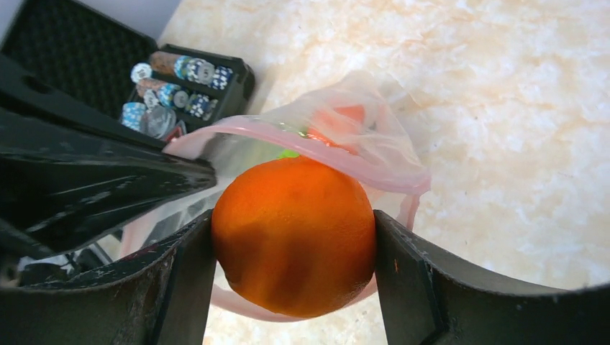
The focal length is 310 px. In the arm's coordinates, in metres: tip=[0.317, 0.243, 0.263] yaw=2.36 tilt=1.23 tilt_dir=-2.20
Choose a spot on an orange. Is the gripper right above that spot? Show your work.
Orange: pixel (295, 246)
Where the gripper would land: (296, 217)
Offset right in the picture ≈ 0.013 m
Offset up in the picture ≈ -0.018 m
Picture right, in the arm's axes = (cos(yaw), sin(yaw)) = (cos(2.36), sin(2.36)) = (-0.710, 0.704)
Picture up, in the arm's axes = (-sin(yaw), cos(yaw)) = (-0.704, -0.710)
Move = offset right · picture right + offset up · picture up = 0.013 · (-0.710, 0.704) + (-0.018) · (-0.704, -0.710) = (0.003, 0.022) m
Goal = tip + move = (0.317, 0.243) + (0.003, 0.022) = (0.320, 0.265) m
Distance to move = √(0.003² + 0.022²) = 0.022 m
Lined up (within 0.02 m)? 0.022 ≥ 0.02, so no
